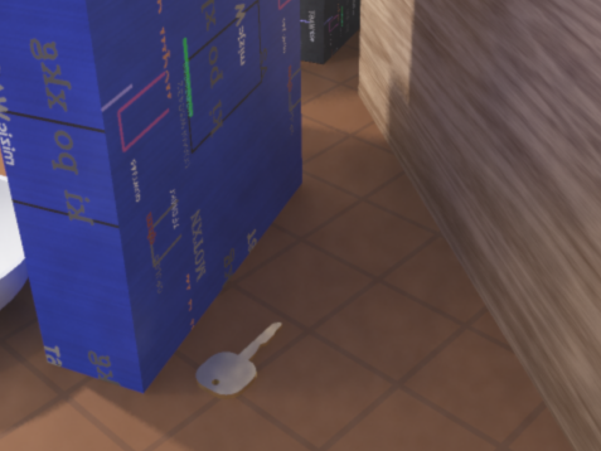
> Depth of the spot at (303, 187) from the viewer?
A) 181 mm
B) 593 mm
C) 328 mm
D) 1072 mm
B) 593 mm
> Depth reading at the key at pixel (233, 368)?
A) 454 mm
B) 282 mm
A) 454 mm
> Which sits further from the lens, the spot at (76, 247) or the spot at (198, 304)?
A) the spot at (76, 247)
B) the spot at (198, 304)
B) the spot at (198, 304)
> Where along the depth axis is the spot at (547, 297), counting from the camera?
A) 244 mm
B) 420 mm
B) 420 mm
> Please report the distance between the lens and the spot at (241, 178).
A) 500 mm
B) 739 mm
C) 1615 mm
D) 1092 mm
A) 500 mm
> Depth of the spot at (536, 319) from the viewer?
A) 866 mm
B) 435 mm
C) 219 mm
B) 435 mm
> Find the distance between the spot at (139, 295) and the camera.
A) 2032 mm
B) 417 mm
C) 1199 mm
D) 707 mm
B) 417 mm
